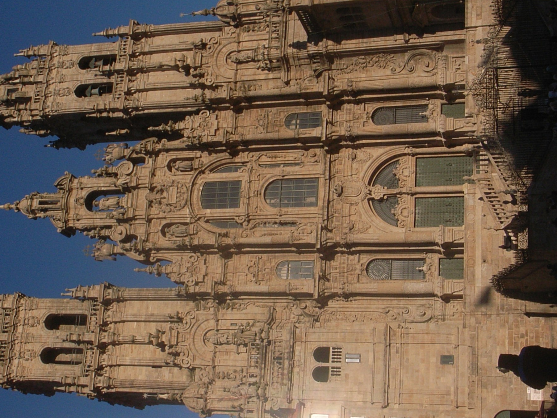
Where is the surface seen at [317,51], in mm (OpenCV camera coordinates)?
(1659, -6742, 40051)

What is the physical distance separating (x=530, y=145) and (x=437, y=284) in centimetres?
707

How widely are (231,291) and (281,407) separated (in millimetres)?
5453

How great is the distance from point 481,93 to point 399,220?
6.53m

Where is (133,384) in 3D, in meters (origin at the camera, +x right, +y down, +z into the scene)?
(-6.33, 7.62, 40.06)

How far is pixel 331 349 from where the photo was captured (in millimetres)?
36643

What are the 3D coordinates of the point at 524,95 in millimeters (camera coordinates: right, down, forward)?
(8407, -3893, 32744)

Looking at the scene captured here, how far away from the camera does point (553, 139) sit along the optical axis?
31.0m

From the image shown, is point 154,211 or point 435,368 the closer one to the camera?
point 435,368

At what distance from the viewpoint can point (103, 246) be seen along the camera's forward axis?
42.1m

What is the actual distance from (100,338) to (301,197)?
10.9m

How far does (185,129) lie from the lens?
41.5 metres

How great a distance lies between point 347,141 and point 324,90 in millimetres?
2400

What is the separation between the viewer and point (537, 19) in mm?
33328

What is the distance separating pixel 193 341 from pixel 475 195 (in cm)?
1295

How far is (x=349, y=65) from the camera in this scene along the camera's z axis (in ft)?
132

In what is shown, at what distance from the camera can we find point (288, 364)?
36757 millimetres

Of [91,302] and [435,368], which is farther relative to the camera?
[91,302]

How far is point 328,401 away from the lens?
3617cm

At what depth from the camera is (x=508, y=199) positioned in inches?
1339
